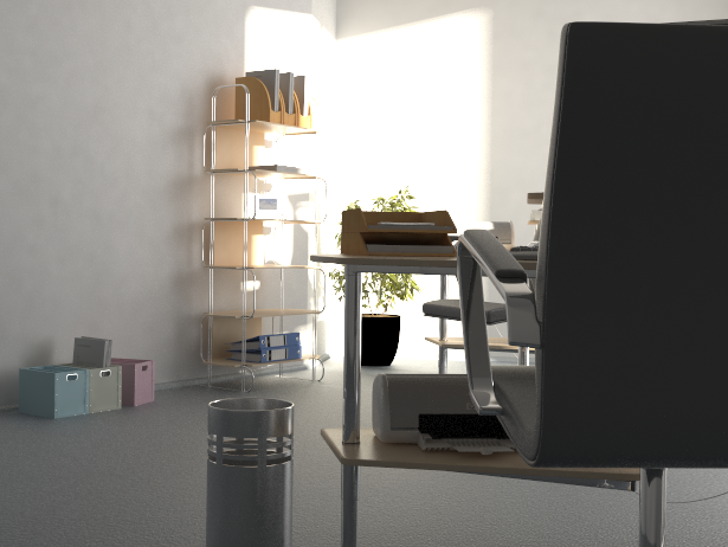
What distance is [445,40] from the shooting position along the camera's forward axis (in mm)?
6965

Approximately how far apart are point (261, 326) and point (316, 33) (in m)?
1.88

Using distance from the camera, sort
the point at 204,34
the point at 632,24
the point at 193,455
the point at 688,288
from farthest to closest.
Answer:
1. the point at 204,34
2. the point at 193,455
3. the point at 688,288
4. the point at 632,24

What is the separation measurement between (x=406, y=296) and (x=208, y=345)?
1.51 metres

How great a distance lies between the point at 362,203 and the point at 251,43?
1.60 metres

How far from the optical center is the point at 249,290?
19.4ft

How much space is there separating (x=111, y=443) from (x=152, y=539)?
1301 mm

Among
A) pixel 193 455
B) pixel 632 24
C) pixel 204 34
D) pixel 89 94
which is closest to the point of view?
pixel 632 24

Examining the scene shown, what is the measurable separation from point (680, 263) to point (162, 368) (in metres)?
4.26

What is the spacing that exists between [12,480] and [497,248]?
7.31ft

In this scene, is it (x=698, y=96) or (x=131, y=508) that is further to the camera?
(x=131, y=508)

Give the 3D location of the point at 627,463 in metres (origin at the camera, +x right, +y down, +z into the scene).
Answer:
(0.36, 0.26, 1.46)

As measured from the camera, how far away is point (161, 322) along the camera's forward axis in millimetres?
5371

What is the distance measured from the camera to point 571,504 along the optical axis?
313 cm

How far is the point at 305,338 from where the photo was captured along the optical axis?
6.34 m

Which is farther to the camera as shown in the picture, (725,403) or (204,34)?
(204,34)

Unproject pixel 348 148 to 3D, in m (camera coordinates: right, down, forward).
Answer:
(-0.11, -0.85, 7.09)

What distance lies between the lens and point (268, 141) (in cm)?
600

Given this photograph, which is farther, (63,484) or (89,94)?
(89,94)

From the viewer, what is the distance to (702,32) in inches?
52.0

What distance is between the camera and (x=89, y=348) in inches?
185

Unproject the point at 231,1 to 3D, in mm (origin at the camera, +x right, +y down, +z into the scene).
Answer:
(-729, -1493, 5712)

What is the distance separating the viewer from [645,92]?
1337 millimetres
